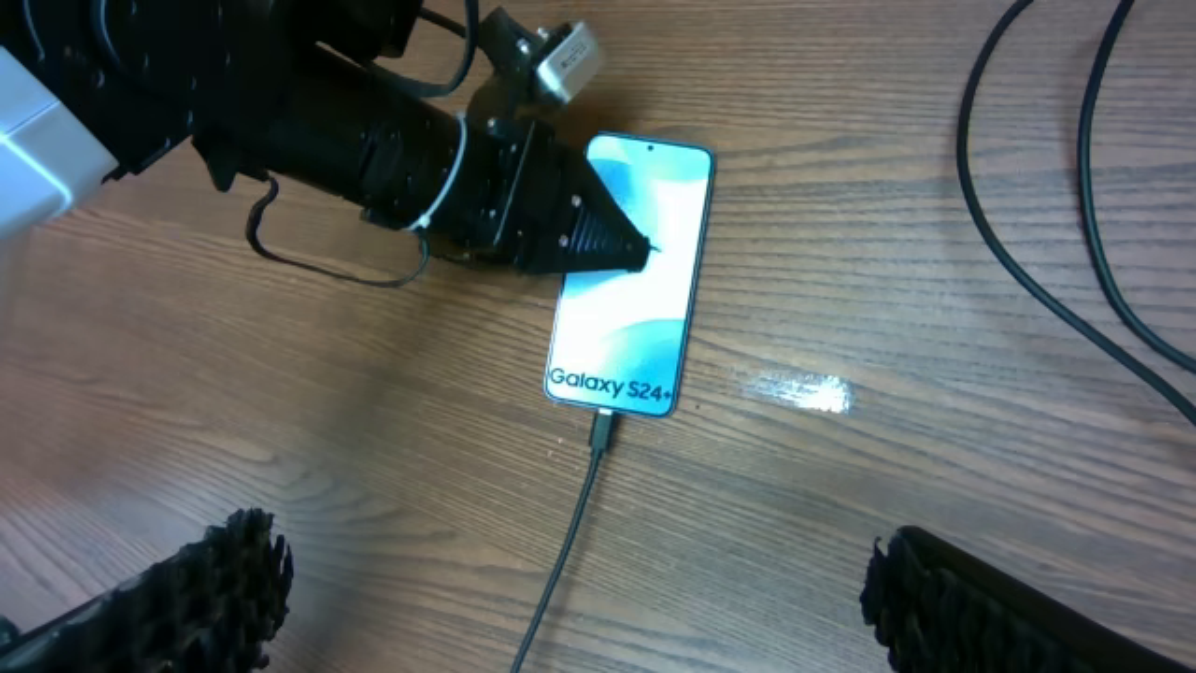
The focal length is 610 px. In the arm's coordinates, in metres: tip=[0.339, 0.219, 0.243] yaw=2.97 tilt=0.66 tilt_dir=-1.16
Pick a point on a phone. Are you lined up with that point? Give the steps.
Phone: pixel (621, 333)
Spot straight below the gripper: (778, 447)
Offset right in the image ≈ -0.087 m
Offset up in the image ≈ 0.063 m
Image right, in the arm's axes = (cos(yaw), sin(yaw)) = (cos(2.97), sin(2.97)) = (-0.985, 0.171)
Image up, in the arm's axes = (-sin(yaw), cos(yaw)) = (-0.171, -0.985)
Move = offset right × image right + offset up × image up = -0.087 × (-0.985, 0.171) + 0.063 × (-0.171, -0.985) = (0.075, -0.077) m
New position = tip + move = (0.339, 0.219) + (0.075, -0.077) = (0.414, 0.142) m
Distance to move = √(0.075² + (-0.077)²) = 0.107 m
Lined up (within 0.02 m)? 0.107 ≥ 0.02, so no
